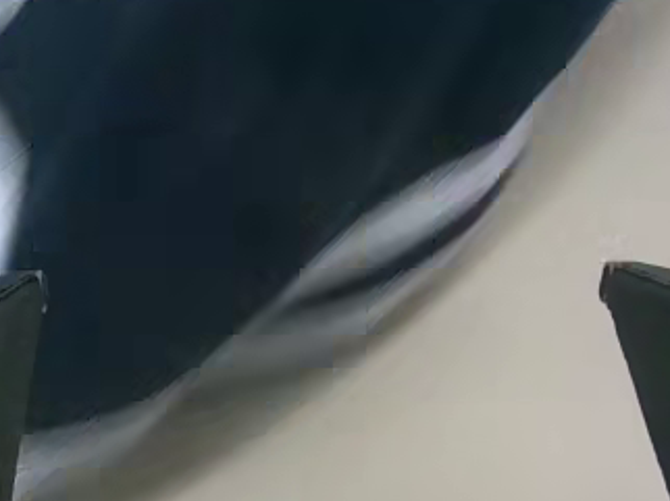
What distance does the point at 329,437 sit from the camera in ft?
0.628

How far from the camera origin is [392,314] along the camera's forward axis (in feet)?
0.655

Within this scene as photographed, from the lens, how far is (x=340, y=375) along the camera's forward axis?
196 millimetres

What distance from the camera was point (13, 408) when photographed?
0.289ft

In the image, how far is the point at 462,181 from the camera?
0.585 feet

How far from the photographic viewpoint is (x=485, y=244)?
202 millimetres

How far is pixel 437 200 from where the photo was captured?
0.179 metres

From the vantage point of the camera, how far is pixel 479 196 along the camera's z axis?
0.185 meters
